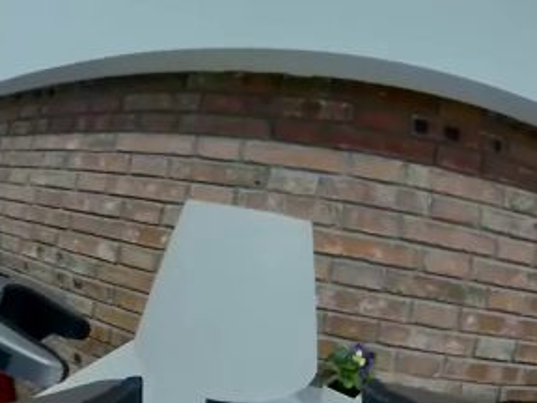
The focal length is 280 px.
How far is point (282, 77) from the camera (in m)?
0.593
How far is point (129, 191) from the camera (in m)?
0.680
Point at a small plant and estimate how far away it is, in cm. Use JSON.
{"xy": [351, 366], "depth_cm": 46.6}
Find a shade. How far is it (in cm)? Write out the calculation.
Location: (226, 329)
Endpoints: (218, 397), (248, 209)
Size in the image = sqrt((248 - 218)**2 + (397 - 209)**2) = 190 px
Actual size ~ 17.5 cm
Depth = focal length * actual size / size in the image = 280 * 17.5 / 190 = 25.8 cm
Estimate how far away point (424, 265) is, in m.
0.547
